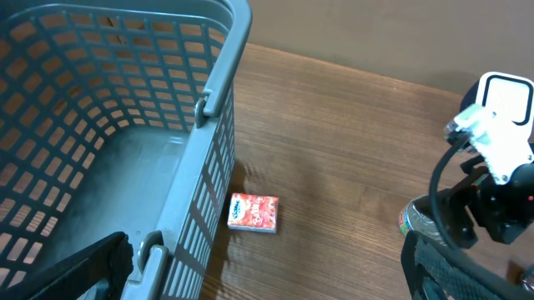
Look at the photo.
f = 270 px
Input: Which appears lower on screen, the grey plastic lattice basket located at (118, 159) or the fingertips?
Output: The fingertips.
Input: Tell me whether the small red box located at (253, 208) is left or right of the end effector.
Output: Left.
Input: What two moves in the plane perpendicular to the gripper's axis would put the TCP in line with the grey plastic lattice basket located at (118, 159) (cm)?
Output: Left: 25.4 cm, then down: 14.2 cm.
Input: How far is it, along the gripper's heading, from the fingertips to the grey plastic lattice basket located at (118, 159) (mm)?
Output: 331 mm.
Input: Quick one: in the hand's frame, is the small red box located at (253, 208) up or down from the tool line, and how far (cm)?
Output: Down: 18.7 cm.
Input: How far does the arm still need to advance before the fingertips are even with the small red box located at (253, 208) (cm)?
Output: 25.9 cm.
